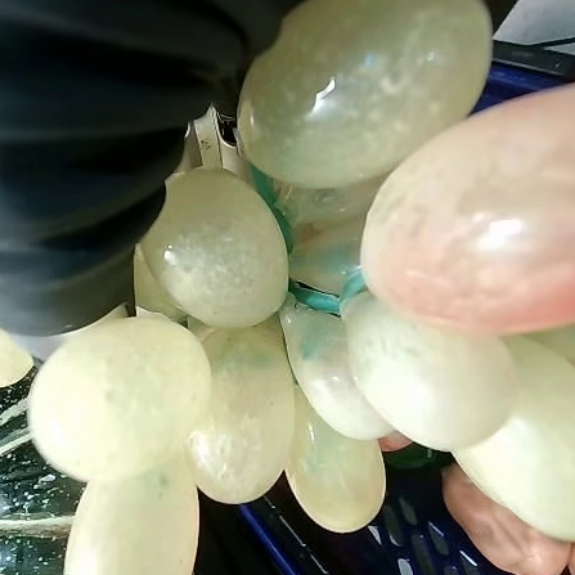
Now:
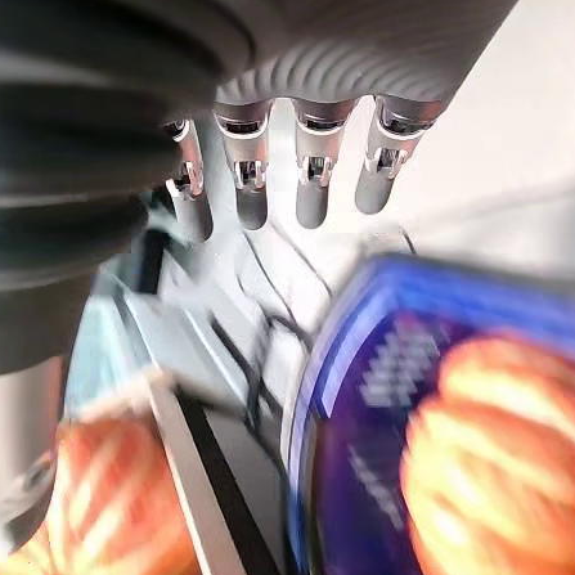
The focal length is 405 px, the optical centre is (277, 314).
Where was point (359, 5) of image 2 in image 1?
moved
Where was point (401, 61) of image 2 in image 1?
moved
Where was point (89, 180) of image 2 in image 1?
on the gripper
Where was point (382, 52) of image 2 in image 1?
moved
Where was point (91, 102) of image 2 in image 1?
on the gripper
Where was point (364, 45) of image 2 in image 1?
moved
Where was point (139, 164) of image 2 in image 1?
on the gripper
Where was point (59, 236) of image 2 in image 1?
on the gripper
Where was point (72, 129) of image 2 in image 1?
on the gripper
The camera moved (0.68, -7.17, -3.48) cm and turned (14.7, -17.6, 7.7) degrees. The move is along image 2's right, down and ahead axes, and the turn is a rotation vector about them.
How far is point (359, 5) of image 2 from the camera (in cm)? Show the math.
Match in image 1: it moved, so can't triangulate
Depth by eye ≈ 6.0 cm
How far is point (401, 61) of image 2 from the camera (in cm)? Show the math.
Match in image 1: it moved, so can't triangulate
Depth by eye ≈ 7.5 cm
